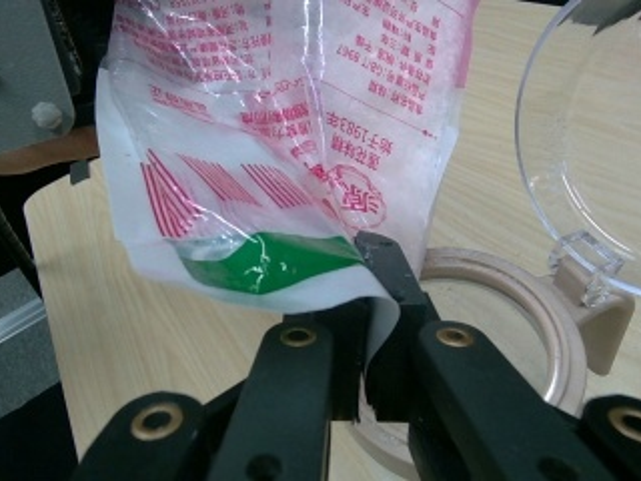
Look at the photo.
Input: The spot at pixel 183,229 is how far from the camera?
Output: 0.080 m
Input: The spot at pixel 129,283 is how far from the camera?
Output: 0.327 m
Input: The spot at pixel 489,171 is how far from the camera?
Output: 0.324 m
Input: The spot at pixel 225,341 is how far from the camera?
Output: 0.270 m
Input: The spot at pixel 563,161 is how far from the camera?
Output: 0.140 m
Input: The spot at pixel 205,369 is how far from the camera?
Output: 0.259 m
